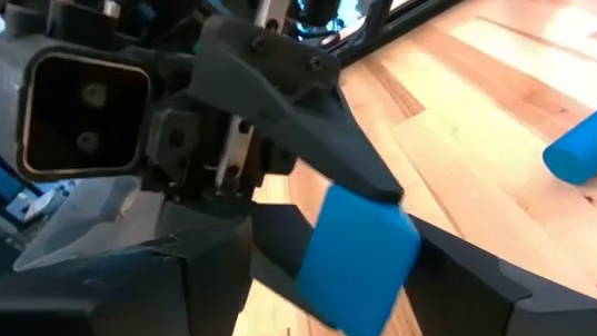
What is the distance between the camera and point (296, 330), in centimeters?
about 26.1cm
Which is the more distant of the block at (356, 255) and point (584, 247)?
point (584, 247)
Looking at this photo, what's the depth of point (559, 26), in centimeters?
about 37.7cm
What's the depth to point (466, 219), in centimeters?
about 26.1cm
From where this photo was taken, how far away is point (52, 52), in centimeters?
about 11.7cm
